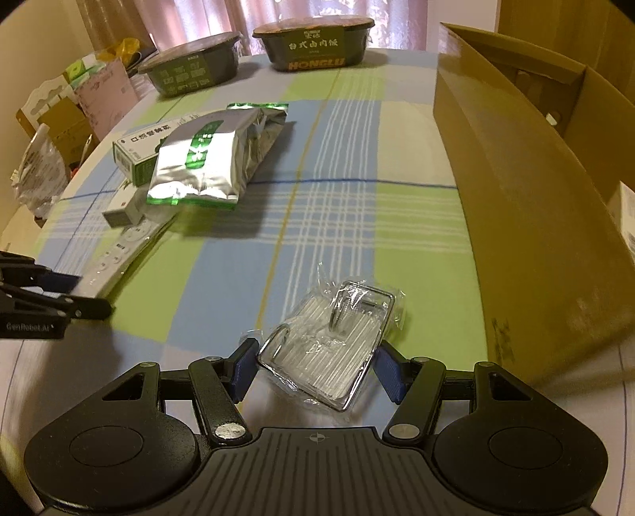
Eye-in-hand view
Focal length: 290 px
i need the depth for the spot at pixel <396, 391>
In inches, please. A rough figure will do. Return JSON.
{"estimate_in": 4}
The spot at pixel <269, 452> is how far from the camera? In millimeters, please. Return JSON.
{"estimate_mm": 52}
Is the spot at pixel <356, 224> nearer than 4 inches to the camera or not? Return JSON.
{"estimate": false}
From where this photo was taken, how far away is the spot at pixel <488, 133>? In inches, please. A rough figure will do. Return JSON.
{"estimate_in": 6}
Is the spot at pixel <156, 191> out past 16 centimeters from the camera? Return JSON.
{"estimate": true}
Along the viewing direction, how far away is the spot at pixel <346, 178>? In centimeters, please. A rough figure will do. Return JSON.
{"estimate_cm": 27}
